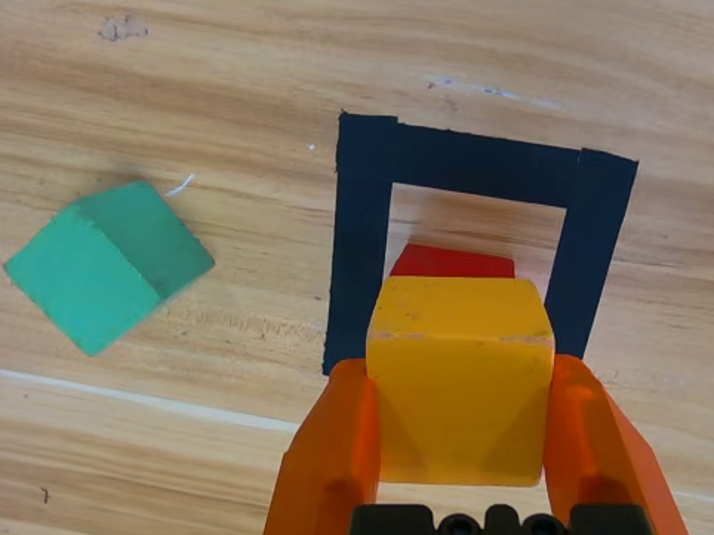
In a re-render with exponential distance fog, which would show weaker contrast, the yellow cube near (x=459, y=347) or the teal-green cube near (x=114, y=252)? The teal-green cube.
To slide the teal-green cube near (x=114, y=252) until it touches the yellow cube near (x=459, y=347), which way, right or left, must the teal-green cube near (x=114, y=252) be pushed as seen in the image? Right.
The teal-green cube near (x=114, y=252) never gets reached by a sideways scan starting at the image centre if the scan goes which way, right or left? Right.
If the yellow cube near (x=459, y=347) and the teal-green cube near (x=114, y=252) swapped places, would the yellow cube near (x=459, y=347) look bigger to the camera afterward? No.
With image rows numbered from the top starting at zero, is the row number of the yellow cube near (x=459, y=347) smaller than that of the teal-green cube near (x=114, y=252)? No.
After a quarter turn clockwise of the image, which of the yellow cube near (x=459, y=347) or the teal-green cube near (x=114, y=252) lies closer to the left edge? The yellow cube.
